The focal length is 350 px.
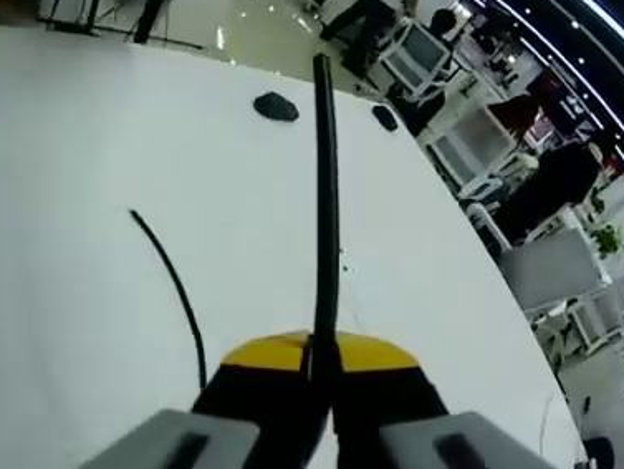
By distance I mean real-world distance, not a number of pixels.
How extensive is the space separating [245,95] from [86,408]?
1.978 ft

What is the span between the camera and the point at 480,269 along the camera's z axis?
84.3 cm

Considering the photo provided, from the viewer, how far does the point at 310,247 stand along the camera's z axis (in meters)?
0.529

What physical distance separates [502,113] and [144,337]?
2316 millimetres

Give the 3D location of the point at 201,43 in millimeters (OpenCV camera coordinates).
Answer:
(-743, -1210, 1948)

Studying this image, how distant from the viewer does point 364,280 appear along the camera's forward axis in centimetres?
55.8

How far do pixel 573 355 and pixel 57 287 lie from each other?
3.303 meters

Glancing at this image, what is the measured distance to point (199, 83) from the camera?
58.1 cm

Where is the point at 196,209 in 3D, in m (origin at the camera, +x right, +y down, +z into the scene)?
(-0.152, -0.029, 0.441)

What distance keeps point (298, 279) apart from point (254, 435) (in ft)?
1.357

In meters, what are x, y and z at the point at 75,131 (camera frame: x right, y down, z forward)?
(-0.317, -0.122, 0.372)

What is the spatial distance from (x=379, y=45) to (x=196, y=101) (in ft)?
11.016

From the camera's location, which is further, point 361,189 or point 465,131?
point 465,131

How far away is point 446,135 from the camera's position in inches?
85.89

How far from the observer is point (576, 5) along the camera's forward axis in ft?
8.495

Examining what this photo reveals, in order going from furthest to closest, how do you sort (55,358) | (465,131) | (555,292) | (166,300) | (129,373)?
(465,131), (555,292), (166,300), (129,373), (55,358)

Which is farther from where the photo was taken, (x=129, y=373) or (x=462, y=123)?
(x=462, y=123)

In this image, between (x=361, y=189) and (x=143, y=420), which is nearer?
(x=143, y=420)

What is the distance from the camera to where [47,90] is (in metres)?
0.364

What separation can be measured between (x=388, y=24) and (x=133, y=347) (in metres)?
3.685

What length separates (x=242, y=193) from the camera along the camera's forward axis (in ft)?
1.659

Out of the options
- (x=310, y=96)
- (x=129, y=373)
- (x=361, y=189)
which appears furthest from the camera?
(x=310, y=96)

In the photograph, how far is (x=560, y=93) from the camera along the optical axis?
224.6 cm
